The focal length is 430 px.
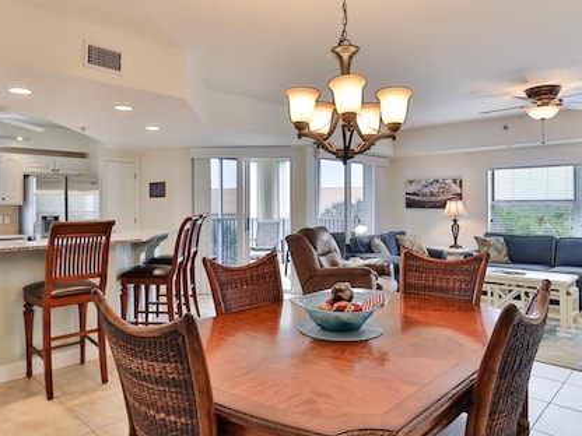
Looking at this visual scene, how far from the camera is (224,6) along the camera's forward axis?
264 centimetres

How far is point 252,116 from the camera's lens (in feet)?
16.7

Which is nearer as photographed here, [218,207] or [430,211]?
[218,207]

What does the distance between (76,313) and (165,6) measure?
232 centimetres

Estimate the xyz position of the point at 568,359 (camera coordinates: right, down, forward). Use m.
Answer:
(2.17, 1.12, 3.49)

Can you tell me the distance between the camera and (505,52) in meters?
3.60

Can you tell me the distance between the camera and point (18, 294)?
2970mm

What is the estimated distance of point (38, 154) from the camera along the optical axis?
6.20 meters

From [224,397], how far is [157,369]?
20 cm

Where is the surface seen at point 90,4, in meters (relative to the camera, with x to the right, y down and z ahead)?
(-1.20, -1.27, 2.55)

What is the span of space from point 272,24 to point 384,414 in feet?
8.59

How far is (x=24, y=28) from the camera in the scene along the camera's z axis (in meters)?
2.51

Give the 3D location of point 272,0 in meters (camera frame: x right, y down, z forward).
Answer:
(-0.12, -1.28, 2.59)

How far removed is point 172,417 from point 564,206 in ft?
21.9

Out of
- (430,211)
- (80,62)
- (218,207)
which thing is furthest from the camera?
(430,211)

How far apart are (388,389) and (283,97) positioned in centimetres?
430

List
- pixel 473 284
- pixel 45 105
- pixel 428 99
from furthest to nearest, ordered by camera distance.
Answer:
pixel 428 99 > pixel 45 105 > pixel 473 284

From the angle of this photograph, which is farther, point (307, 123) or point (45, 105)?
point (45, 105)

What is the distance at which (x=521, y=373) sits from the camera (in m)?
1.29

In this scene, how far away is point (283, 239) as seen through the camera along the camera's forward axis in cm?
629

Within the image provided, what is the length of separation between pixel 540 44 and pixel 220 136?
3254mm

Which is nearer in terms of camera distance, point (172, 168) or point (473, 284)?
point (473, 284)

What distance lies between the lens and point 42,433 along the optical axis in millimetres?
2211
